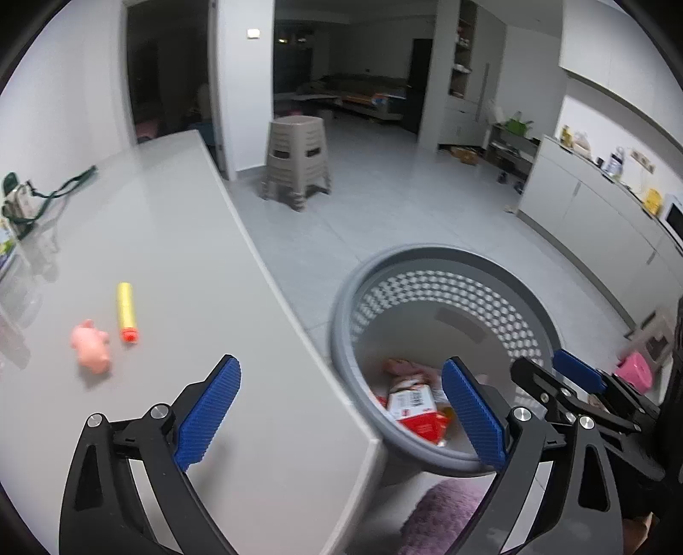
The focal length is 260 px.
(1) So how far away from us is point column 441, row 179 in this picture?
[A] 231 cm
[B] 110 cm
[C] 484 cm
[D] 1016 cm
Solution: A
(2) Using depth, how far is the yellow dart near column 126, row 312 from the smooth counter near column 150, row 239?
[A] 27 cm
[B] 6 cm
[C] 13 cm
[D] 3 cm
Solution: C
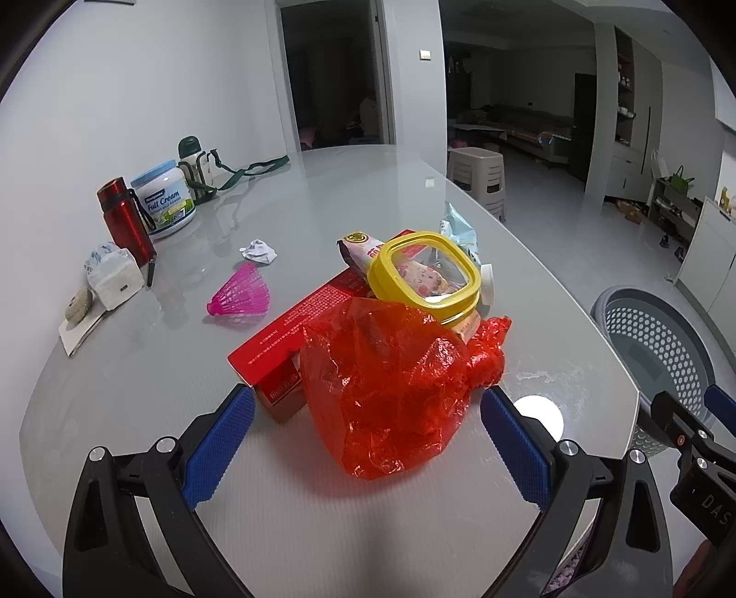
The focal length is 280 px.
(3) So how far away from us is the crumpled red plastic bag near column 391, row 391 in this picture?
[A] 5 cm
[B] 8 cm
[C] 13 cm
[D] 3 cm
Solution: C
(4) Using depth, how far is point column 503, row 100 from the glossy grey table near column 350, row 184?
[A] 191 cm
[B] 293 cm
[C] 450 cm
[D] 691 cm
Solution: D
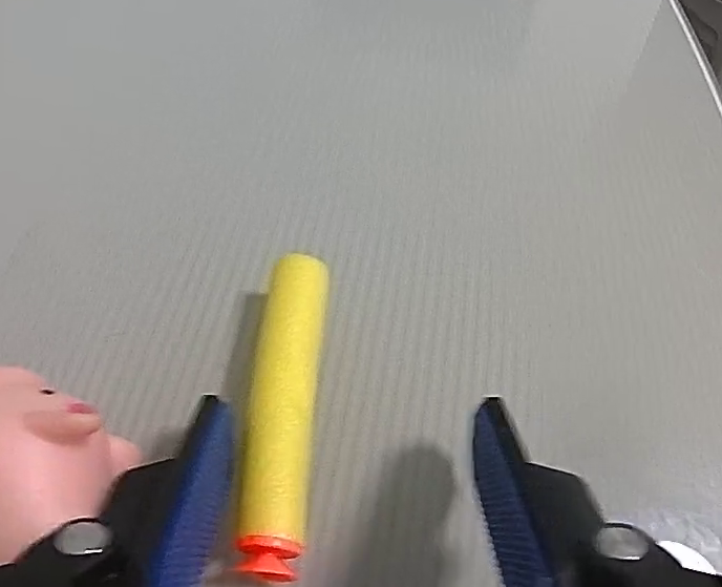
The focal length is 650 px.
(5) So how far away from us is the pink rubber pig toy near column 22, row 462 in this picture?
[A] 1 cm
[B] 9 cm
[C] 4 cm
[D] 2 cm
Solution: B
(6) Using depth, how far is the pink rubber pig toy near column 22, row 462 from the glossy grey table near column 346, row 26?
[A] 68 cm
[B] 45 cm
[C] 29 cm
[D] 19 cm
Solution: D
